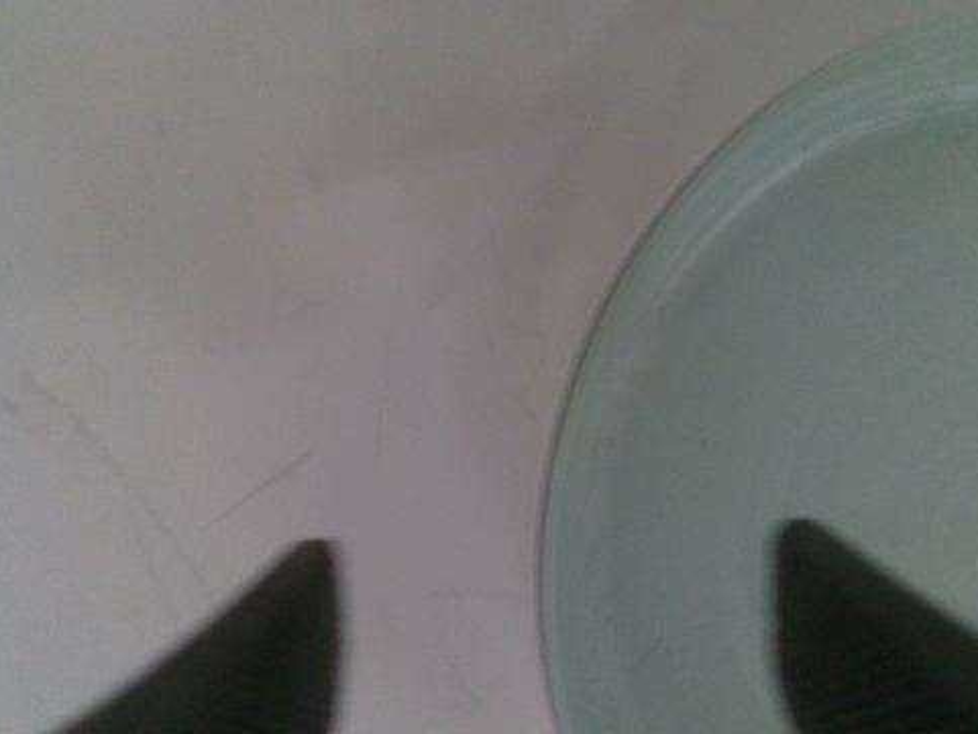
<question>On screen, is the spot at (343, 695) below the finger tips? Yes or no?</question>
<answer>yes</answer>
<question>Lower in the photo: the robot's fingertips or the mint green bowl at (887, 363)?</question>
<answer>the robot's fingertips</answer>
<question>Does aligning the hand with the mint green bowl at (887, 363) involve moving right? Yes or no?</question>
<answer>yes</answer>
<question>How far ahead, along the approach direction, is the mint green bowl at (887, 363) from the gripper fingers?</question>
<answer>66 millimetres</answer>
